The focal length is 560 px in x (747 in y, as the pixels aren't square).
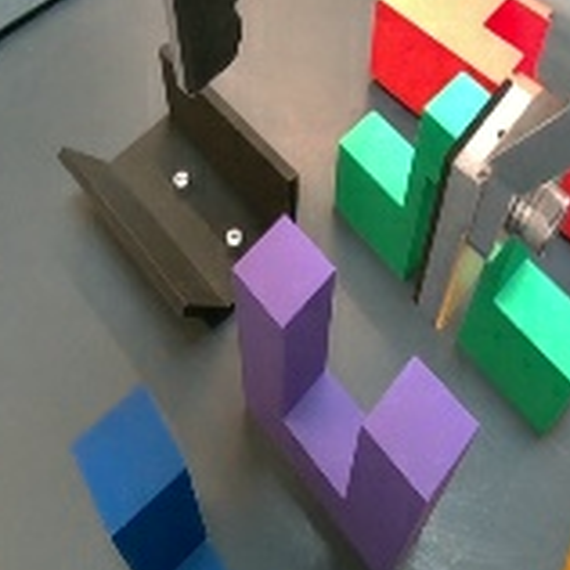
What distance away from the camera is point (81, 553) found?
0.275 m

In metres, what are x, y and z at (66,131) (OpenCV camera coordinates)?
(-0.154, -0.081, 0.394)

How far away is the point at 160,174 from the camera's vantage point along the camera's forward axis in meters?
0.369

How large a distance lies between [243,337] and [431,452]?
3.78 inches

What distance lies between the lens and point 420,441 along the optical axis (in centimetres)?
19.5

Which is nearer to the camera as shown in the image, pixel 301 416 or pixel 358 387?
pixel 301 416

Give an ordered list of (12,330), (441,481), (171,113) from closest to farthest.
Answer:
(441,481)
(12,330)
(171,113)

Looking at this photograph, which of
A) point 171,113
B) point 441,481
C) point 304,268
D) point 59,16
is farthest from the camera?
point 59,16

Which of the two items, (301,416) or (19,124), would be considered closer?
(301,416)

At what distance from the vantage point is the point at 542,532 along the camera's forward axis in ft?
0.919

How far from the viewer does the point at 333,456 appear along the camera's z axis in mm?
260

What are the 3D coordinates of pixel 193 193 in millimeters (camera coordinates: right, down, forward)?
(-59, -44, 362)

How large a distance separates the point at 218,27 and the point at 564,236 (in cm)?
27.3

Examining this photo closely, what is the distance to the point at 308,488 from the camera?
0.948 feet

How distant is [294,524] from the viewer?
0.281 m

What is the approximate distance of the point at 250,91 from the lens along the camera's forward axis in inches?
16.18

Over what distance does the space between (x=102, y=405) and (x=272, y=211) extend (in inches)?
5.10

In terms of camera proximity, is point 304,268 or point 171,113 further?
point 171,113

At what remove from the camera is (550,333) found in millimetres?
277

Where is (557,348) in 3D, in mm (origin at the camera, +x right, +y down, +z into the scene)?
(133, 23, 273)

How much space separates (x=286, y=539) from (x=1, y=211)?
0.243m

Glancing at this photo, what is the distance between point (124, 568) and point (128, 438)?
0.102 meters

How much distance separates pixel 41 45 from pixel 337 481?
0.347 m
